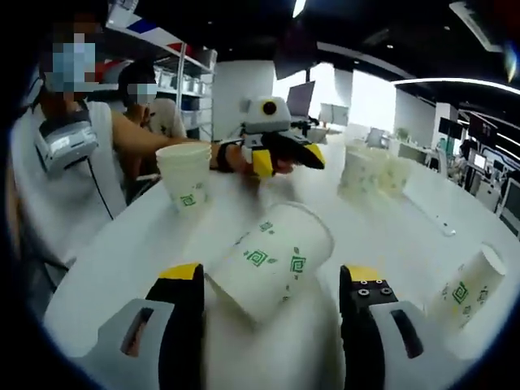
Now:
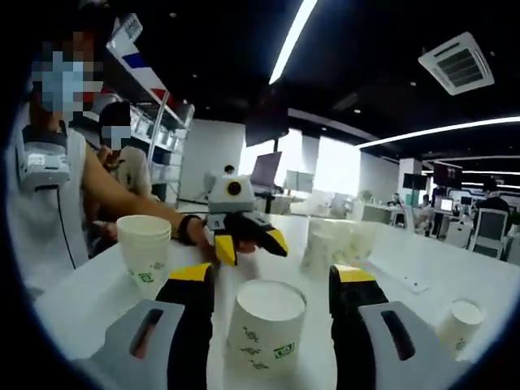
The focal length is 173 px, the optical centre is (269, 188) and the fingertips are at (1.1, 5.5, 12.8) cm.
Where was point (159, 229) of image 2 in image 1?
[199, 148]
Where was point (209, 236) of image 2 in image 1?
[247, 155]
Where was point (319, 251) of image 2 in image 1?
[357, 172]
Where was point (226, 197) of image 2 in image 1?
[262, 117]
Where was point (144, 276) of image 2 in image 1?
[186, 199]
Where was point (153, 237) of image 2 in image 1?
[193, 156]
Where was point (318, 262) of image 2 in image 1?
[355, 182]
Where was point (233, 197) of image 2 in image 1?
[269, 117]
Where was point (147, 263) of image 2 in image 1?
[189, 184]
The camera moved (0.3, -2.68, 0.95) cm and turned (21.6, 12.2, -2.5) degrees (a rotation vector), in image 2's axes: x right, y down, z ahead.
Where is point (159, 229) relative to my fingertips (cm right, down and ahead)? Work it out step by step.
Match in image 1: (199, 148)
Lens distortion: too large to triangulate
Depth by eye ≈ 17.8 cm
Right of the camera ≈ -13.6 cm
Down from the camera ≈ 5.1 cm
Offset = (right, down, depth) − fingertips = (-13.6, 5.1, 17.8) − (1.1, 5.5, 12.8) = (-14.7, -0.4, 5.0) cm
Would the fingertips close on that exact spot? no
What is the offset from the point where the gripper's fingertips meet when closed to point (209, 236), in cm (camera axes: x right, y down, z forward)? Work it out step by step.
Match in image 1: (247, 155)
Lens distortion: too large to triangulate
Depth by eye ≈ 21.9 cm
Right of the camera ≈ -8.2 cm
Down from the camera ≈ 6.6 cm
Offset = (right, down, depth) − fingertips = (-8.2, 6.6, 21.9) − (1.1, 5.5, 12.8) = (-9.3, 1.1, 9.1) cm
Would the fingertips close on that exact spot? no
